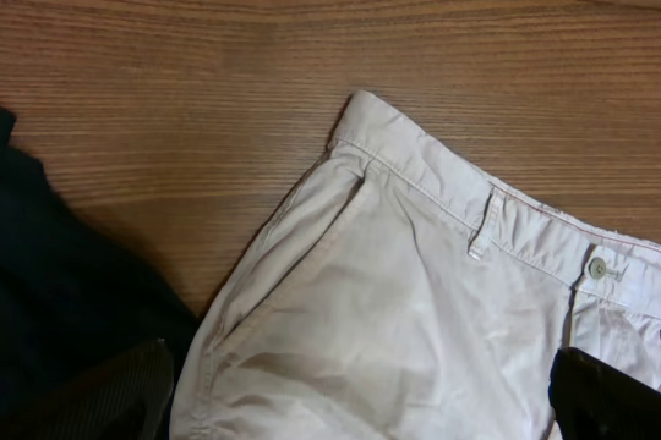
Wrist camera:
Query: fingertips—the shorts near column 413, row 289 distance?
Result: 20.2 centimetres
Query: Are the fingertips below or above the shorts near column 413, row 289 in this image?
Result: below
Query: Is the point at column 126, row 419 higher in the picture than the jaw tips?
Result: nope
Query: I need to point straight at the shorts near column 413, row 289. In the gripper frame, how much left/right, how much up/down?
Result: right 3.6 centimetres, down 10.2 centimetres
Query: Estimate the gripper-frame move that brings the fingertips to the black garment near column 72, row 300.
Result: left 17.3 centimetres, down 7.3 centimetres, forward 11.9 centimetres
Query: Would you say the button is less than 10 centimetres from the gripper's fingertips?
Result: nope
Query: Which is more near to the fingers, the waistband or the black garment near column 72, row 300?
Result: the black garment
